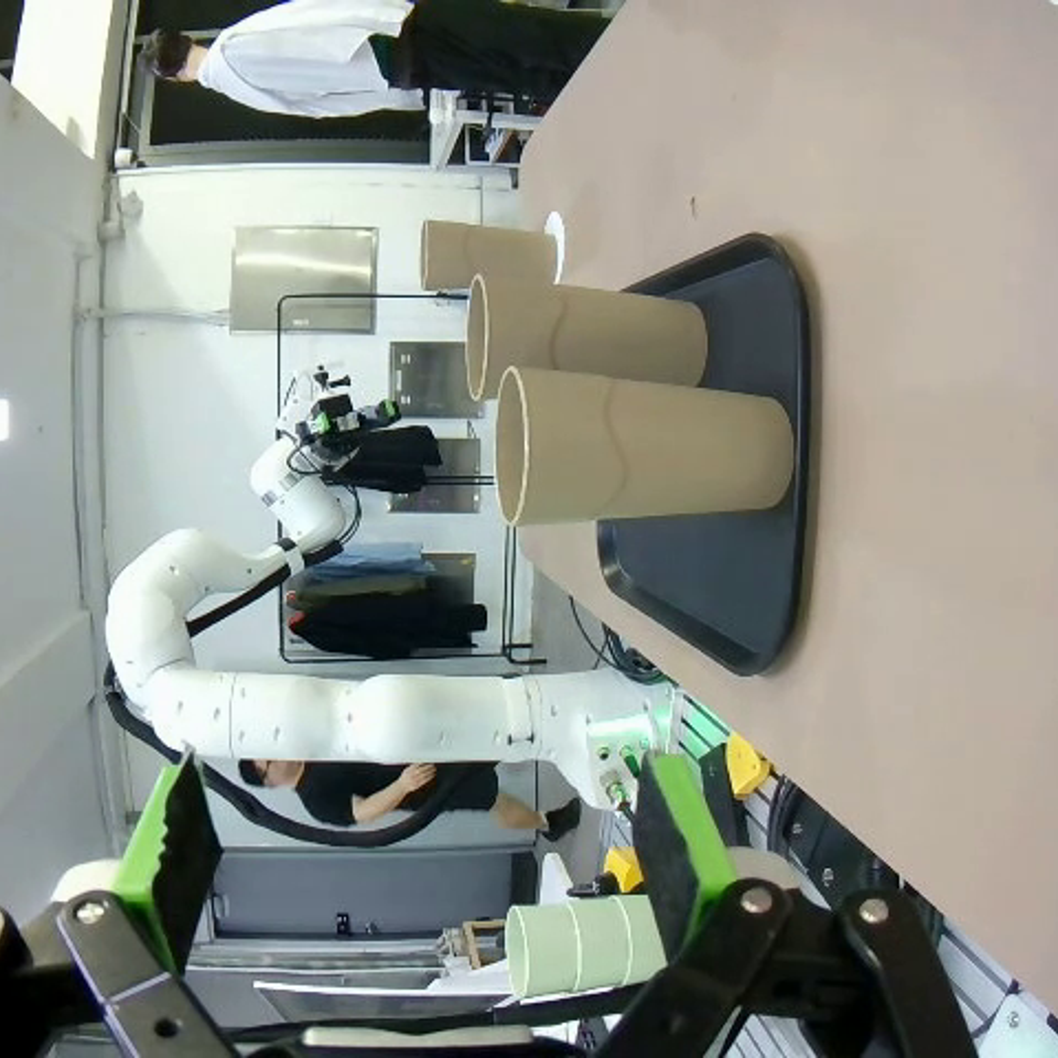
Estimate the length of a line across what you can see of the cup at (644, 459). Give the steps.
Actual span ≈ 7.1 cm
Edges: (644, 382), (644, 514)
Apparent span = 514 - 382 = 132 px
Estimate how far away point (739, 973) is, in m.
0.08
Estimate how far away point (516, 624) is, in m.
4.26
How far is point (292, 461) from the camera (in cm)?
119.0
